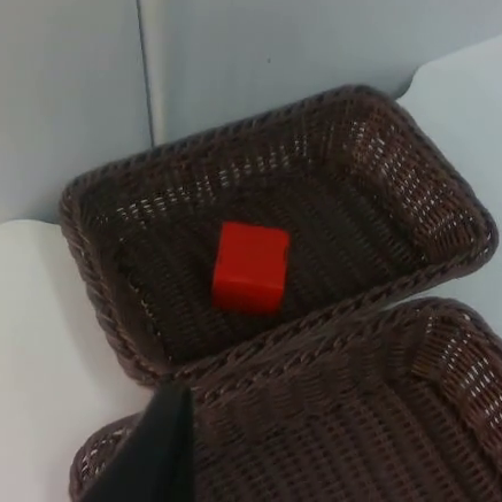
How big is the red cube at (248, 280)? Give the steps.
Actual size ~ 6.4 cm
Endpoints: (244, 311), (257, 226)
Size in the image = sqrt((257 - 244)**2 + (311 - 226)**2) = 86 px
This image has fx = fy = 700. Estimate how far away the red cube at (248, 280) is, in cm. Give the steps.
Depth = focal length * actual size / size in the image = 700 * 6.4 / 86 = 52.1 cm
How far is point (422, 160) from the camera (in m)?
0.562
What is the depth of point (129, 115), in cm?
56.9
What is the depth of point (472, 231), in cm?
52.4
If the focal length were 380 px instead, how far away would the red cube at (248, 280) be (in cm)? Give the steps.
Depth = focal length * actual size / size in the image = 380 * 6.4 / 86 = 28.3 cm
